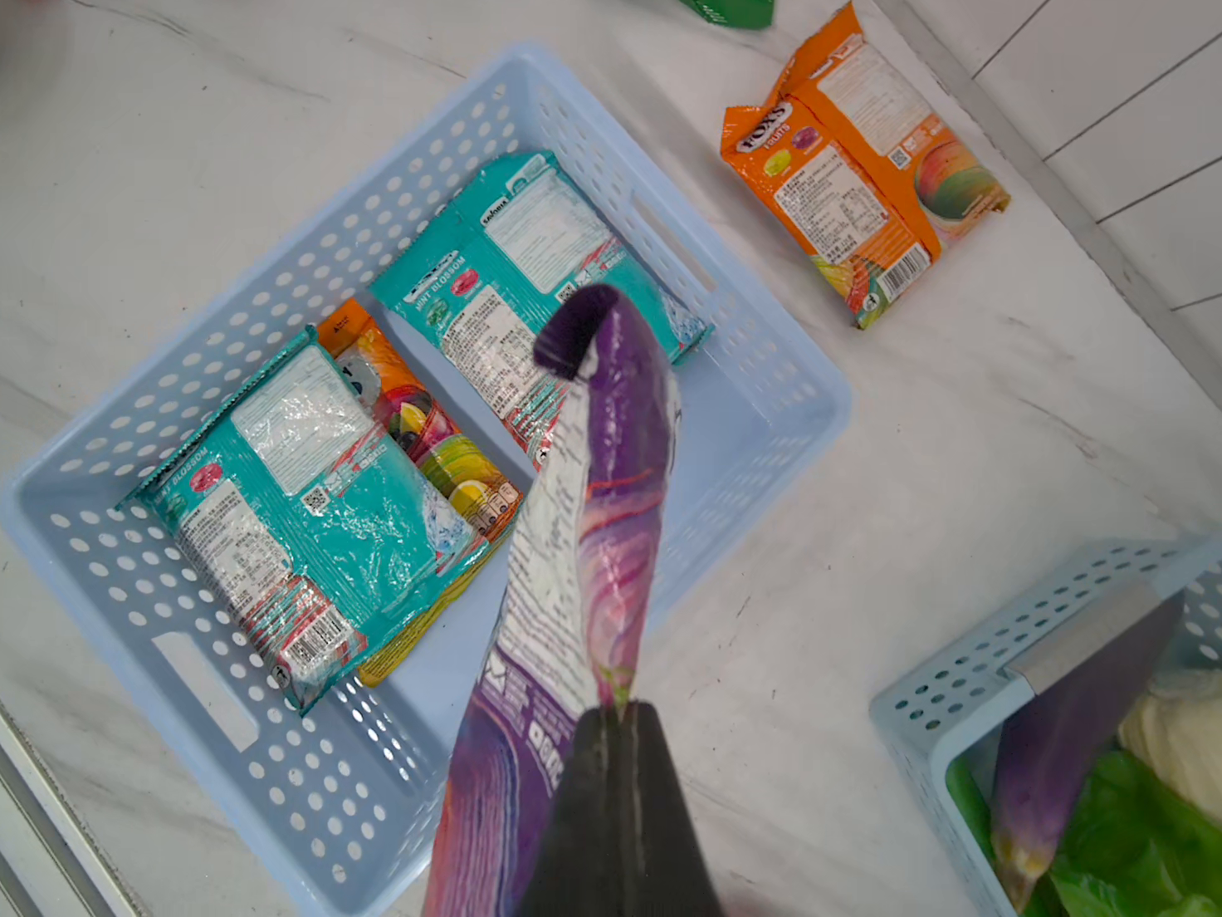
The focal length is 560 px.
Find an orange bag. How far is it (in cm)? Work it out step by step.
Location: (847, 154)
Opposite edges: (781, 73), (934, 261)
Size in the image = sqrt((934 - 781)^2 + (261 - 73)^2) = 242 px
Actual size: about 15.0 cm
Depth = focal length * actual size / size in the image = 560 * 15.0 / 242 = 34.7 cm
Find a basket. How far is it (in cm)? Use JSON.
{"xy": [326, 787], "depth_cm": 29.1}
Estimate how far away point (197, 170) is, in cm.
36.3
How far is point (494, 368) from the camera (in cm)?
32.4
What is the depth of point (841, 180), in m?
0.355
